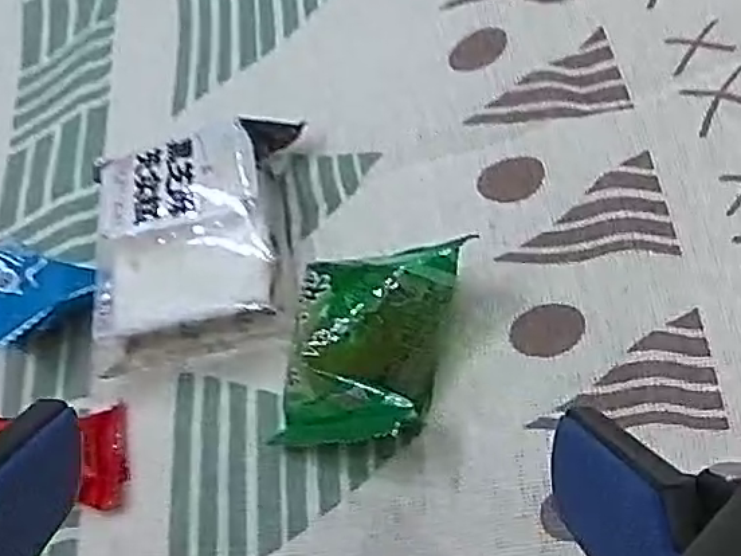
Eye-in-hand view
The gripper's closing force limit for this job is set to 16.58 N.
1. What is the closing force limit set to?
16.58 N
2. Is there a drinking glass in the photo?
No, there is no drinking glass in view.
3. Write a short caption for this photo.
Small wrapped packets lie on a patterned cloth in front of a gripper.
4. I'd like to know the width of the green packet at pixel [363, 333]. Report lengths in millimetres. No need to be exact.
34
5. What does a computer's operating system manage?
Its hardware and software resources
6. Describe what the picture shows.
A close view of a patterned cloth with white, green, blue and red wrapped packets on it, and two dark blue gripper fingers at the bottom edge.
